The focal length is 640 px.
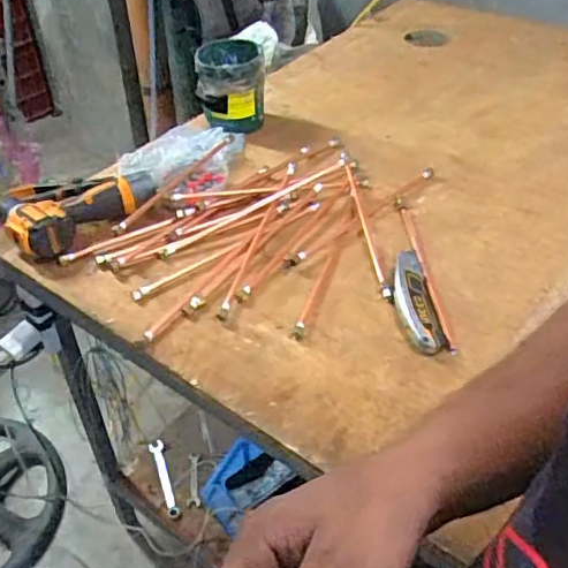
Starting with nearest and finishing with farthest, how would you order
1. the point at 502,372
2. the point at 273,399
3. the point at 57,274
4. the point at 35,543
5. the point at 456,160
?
1. the point at 502,372
2. the point at 273,399
3. the point at 57,274
4. the point at 456,160
5. the point at 35,543

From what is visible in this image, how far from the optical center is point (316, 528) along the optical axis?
28.7 centimetres

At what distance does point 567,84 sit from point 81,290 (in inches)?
37.74

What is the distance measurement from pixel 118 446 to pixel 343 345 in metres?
0.759

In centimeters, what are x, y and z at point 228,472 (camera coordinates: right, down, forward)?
(-10.6, 35.6, 121.5)

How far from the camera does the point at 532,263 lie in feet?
2.751

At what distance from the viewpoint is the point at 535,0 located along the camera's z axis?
1375 millimetres

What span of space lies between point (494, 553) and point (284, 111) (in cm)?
104.4

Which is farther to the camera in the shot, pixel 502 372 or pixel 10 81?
pixel 10 81

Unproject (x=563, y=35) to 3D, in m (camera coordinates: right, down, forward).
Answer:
(0.579, -0.518, 1.368)

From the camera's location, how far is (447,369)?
71.3 centimetres

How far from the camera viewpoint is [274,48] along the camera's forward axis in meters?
1.580

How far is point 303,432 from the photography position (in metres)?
0.654

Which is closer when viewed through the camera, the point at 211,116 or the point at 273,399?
the point at 273,399

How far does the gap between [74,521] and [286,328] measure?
945mm

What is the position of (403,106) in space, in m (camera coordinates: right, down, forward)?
(0.209, -0.313, 1.143)

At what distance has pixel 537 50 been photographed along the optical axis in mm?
1332

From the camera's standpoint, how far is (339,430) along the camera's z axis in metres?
0.657

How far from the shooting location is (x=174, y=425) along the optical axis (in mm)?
1345

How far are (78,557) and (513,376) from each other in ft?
4.211

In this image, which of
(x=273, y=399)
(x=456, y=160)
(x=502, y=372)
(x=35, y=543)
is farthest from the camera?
(x=35, y=543)

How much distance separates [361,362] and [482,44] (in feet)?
3.090
